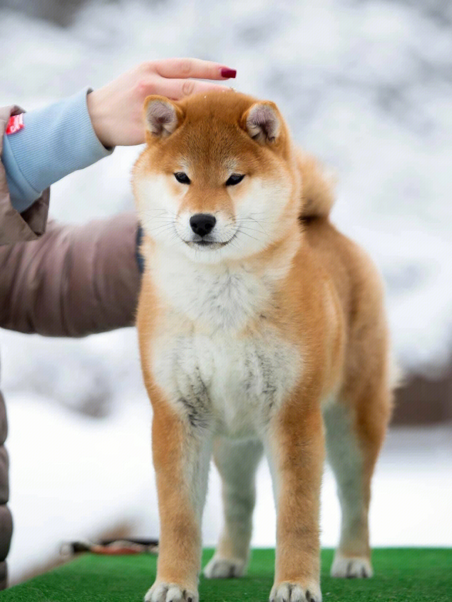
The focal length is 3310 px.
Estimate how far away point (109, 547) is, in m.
3.564
